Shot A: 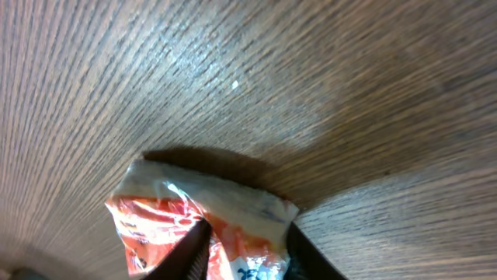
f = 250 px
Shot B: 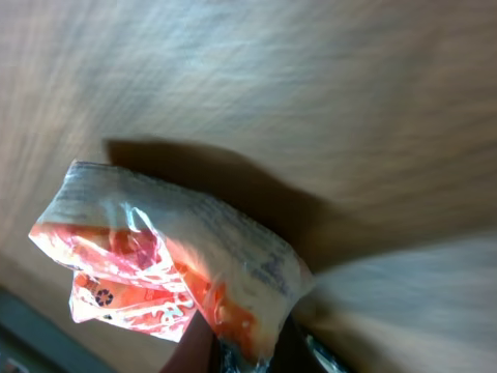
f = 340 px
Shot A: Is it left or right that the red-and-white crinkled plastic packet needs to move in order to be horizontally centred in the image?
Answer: Right.
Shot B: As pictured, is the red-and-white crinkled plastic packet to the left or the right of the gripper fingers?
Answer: Left.
